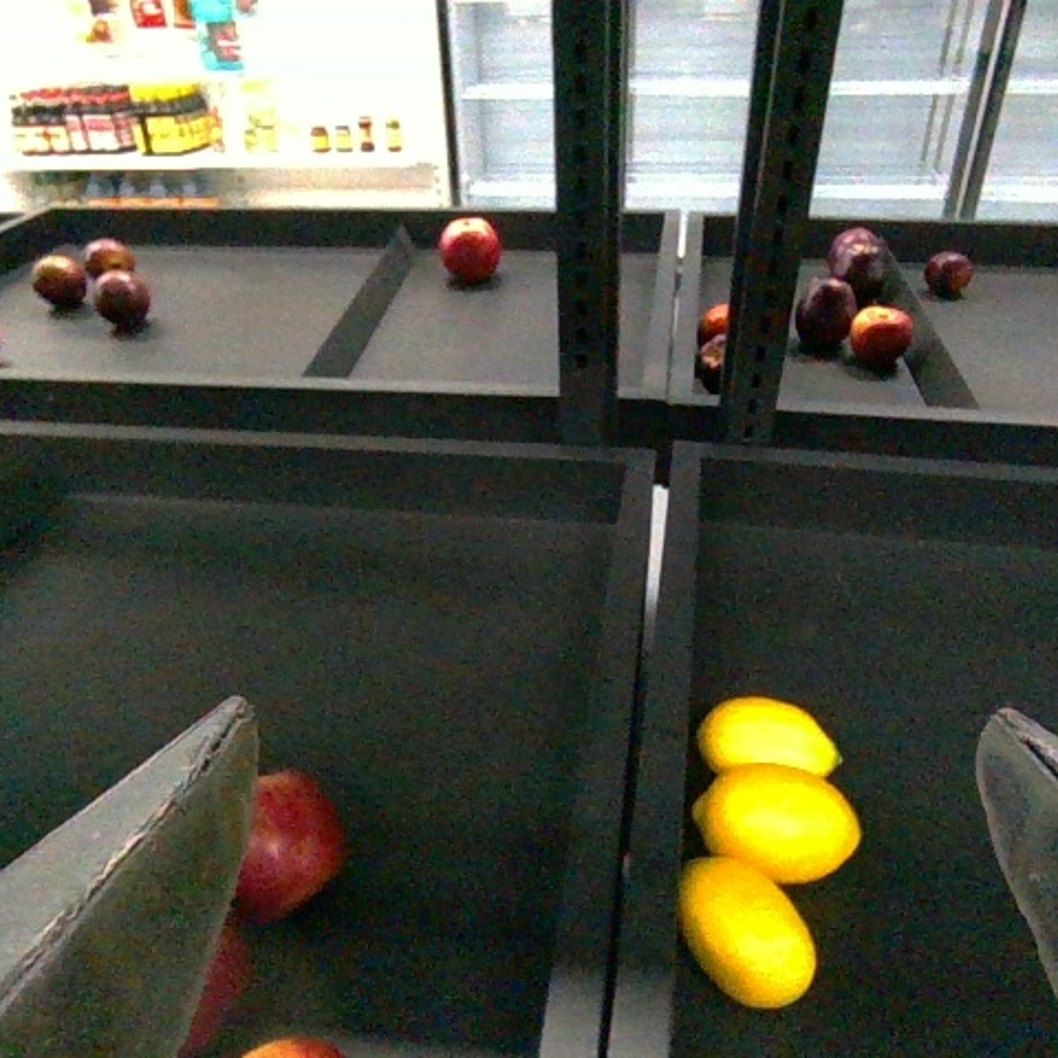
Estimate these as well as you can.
How much jaw opening does the small yellow oval fruit at pixel column 743, row 931 require? Roughly is fine. Reply in plain English.
Around 2 inches, I'd say.
camera to the small yellow oval fruit at pixel column 743, row 931 distance pls
Roughly is fine. Reply in plain English.
Around 18 inches.
